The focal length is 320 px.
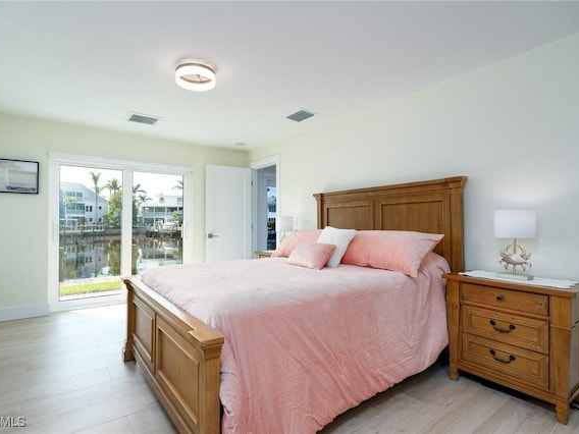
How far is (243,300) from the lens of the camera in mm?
1537

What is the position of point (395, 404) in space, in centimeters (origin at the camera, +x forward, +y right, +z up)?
(198, 65, -116)

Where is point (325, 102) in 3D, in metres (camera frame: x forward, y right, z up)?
(3.31, 0.37, 1.18)

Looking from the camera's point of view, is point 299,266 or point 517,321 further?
point 299,266

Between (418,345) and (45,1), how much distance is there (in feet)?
10.2

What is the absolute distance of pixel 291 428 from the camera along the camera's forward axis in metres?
1.47

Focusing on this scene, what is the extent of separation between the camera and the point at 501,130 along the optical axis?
2509mm

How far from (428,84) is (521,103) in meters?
0.76

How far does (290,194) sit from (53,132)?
10.2ft

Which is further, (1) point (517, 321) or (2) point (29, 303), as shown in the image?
(2) point (29, 303)

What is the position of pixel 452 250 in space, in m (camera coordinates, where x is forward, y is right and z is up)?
(2.67, 1.34, -0.27)

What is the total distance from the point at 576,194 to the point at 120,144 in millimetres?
4825

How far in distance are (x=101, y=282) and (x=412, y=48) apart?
4.52 metres

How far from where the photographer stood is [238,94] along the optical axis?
121 inches

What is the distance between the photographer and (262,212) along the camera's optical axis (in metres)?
6.06

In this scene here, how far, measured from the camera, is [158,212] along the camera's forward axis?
4746mm

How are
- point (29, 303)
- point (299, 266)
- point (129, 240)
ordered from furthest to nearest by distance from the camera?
point (129, 240), point (29, 303), point (299, 266)

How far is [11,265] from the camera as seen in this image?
11.9 ft

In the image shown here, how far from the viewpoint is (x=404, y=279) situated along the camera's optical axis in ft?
7.31

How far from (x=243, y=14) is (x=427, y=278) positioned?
2163mm

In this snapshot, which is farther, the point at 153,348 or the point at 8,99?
the point at 8,99

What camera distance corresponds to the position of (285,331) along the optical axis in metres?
1.54

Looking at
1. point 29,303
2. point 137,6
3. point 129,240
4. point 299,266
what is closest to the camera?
point 137,6
